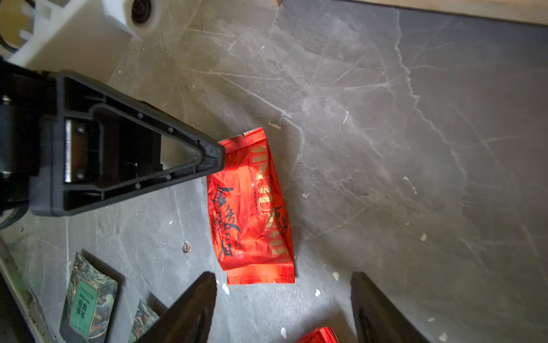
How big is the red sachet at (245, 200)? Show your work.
Physical size ≈ 10.3 cm
Edges: (237, 136), (257, 283)
Size in the image = √((257 − 237)² + (283 − 136)²) = 148 px
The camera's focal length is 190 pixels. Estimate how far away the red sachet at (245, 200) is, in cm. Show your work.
Depth = focal length × physical size / size in the image = 190 × 10.3 / 148 = 13.2 cm
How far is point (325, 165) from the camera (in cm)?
14.8
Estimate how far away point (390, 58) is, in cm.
14.3
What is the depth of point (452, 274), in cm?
11.7
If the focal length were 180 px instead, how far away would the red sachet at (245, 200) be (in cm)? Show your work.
Depth = focal length × physical size / size in the image = 180 × 10.3 / 148 = 12.5 cm
